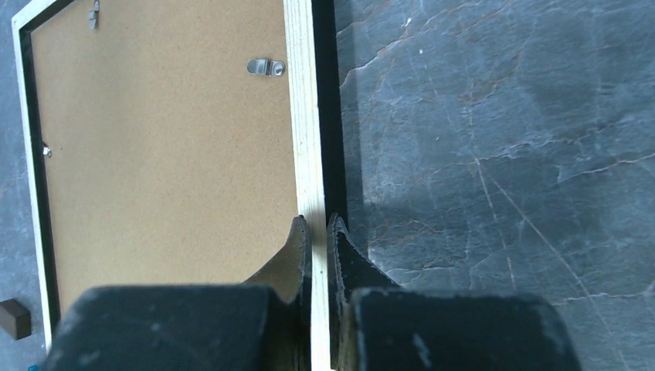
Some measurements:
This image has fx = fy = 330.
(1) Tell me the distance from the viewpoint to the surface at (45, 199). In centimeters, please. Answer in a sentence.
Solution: From the viewpoint of this photo, the surface at (45, 199) is 33.2 cm away.
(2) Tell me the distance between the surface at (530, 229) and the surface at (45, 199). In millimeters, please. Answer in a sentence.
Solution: The vector from the surface at (530, 229) to the surface at (45, 199) has a length of 413 mm.
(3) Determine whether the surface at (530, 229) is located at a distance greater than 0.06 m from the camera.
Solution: yes
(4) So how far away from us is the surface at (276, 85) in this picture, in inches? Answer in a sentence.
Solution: The range from the camera to the surface at (276, 85) is 6.8 in.
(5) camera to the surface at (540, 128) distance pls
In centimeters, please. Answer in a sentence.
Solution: The estimated depth of the surface at (540, 128) from the camera is 12.0 cm.
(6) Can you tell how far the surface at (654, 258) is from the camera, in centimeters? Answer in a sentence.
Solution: Along the camera's viewing axis, the surface at (654, 258) is 10.7 cm out.
